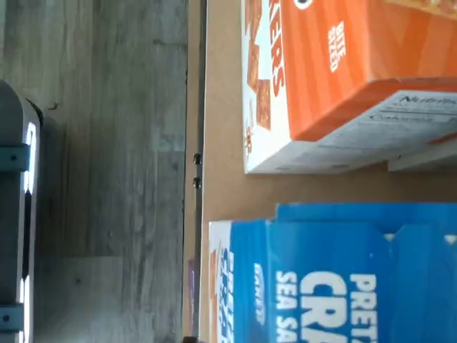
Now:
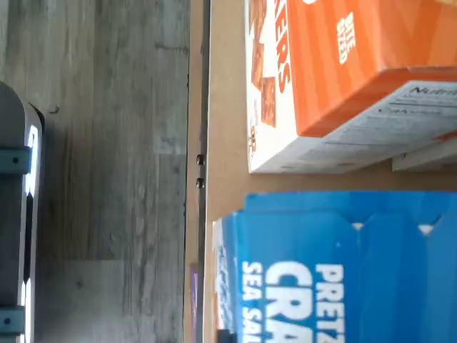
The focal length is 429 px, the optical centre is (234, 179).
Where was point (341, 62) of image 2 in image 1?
[332, 70]
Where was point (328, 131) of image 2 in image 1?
[321, 136]
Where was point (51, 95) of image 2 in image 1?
[49, 91]
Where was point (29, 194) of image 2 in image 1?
[28, 191]
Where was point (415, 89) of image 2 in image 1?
[405, 98]
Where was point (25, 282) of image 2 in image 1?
[24, 279]
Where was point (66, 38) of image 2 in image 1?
[64, 35]
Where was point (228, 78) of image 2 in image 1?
[224, 78]
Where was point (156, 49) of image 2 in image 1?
[154, 45]
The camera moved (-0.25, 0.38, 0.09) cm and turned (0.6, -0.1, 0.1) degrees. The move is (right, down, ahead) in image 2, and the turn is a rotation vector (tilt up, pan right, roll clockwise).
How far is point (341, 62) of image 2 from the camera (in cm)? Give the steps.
Same point in image 1: (332, 70)
Lens distortion: small
With the camera's turn undone = (332, 70) rotated by (-0.6, 0.1, -0.1) degrees = (332, 75)
Parallax in y = 75 - 62 = 13 px
Pixels from centre = 75 - 179 = -104 px
Depth = (focal length * move down - pixels from centre * move ahead) / parallax = (429 * 0.38 - (-104) * 0.09) / 13 = (163.02 - (-9.36)) / 13 = 172.38 / 13 = 13.3 cm
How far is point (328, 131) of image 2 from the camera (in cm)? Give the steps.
Same point in image 1: (321, 136)
Lens distortion: small
With the camera's turn undone = (321, 136) rotated by (-0.6, 0.1, -0.1) degrees = (322, 140)
Parallax in y = 140 - 131 = 9 px, too small to triangulate
Estimated depth: about 17.8 cm
